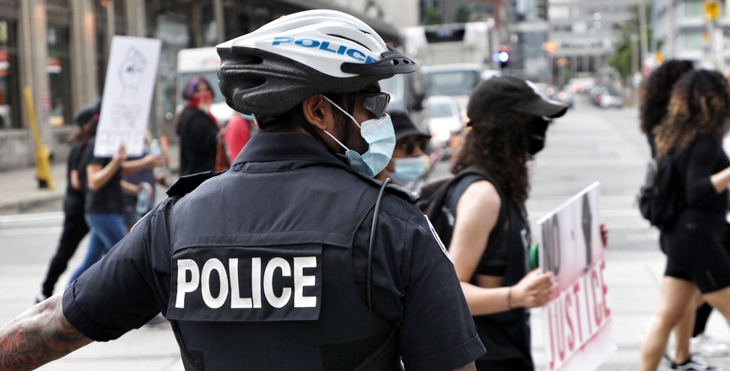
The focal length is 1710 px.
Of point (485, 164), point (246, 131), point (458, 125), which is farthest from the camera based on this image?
point (458, 125)

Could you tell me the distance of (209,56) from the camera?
40000 millimetres

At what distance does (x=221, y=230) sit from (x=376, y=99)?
0.47 m

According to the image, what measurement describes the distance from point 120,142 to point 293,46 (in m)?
10.0

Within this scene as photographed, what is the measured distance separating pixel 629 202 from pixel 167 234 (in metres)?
23.9

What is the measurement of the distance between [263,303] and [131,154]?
10.9m

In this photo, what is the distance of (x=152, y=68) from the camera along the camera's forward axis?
14.3 metres

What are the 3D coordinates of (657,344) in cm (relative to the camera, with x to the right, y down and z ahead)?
(154, 84, 898)

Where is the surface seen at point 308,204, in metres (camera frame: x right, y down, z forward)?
(-0.11, 0.04, 3.26)

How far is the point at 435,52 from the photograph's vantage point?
5584 centimetres

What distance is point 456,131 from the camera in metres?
46.1

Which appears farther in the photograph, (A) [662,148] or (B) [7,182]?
(B) [7,182]

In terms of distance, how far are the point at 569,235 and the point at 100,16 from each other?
5009cm

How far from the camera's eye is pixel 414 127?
8.95 m

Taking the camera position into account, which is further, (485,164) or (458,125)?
(458,125)

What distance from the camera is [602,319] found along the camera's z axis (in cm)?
738

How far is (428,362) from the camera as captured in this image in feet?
10.6

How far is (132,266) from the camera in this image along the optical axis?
357cm

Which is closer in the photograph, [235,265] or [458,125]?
[235,265]

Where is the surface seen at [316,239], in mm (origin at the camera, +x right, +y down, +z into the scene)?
(-92, 100, 3201)

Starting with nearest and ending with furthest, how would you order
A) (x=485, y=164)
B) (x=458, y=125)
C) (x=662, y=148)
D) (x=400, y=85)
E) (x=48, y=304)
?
1. (x=48, y=304)
2. (x=485, y=164)
3. (x=662, y=148)
4. (x=400, y=85)
5. (x=458, y=125)

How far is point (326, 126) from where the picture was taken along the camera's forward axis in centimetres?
349

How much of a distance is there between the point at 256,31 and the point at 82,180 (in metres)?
10.5
